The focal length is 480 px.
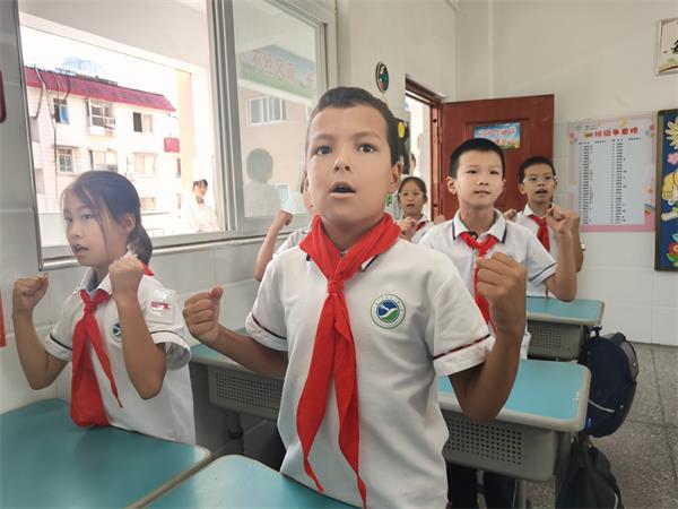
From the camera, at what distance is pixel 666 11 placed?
3770 mm

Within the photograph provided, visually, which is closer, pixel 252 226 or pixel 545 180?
pixel 252 226

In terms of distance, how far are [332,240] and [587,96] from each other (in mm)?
4062

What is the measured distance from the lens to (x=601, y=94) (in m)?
4.02

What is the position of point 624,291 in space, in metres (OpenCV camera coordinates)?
(2.42, 0.31, 4.05)

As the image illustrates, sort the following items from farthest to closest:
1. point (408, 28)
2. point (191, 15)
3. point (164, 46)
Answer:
point (408, 28)
point (191, 15)
point (164, 46)

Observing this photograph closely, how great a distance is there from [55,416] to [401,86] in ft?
9.87

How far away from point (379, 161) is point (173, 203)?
1.67 ft

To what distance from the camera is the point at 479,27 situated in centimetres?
445

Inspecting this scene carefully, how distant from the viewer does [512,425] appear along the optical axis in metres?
1.28

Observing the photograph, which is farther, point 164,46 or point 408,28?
point 408,28

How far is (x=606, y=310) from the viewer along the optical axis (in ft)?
13.6

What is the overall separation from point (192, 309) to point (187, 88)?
65 cm

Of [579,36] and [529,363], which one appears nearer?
[529,363]

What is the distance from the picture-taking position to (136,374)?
0.97m

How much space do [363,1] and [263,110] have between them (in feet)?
3.82

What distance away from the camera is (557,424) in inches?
45.8

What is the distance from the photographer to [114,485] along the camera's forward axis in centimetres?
87

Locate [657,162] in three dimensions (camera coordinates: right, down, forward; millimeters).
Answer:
(2549, -738, 3830)

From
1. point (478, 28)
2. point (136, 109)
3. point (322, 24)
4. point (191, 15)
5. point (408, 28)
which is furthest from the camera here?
point (478, 28)

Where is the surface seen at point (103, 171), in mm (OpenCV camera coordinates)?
(-439, -155, 891)

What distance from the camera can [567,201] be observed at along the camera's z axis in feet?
13.9

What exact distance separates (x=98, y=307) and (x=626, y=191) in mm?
4237
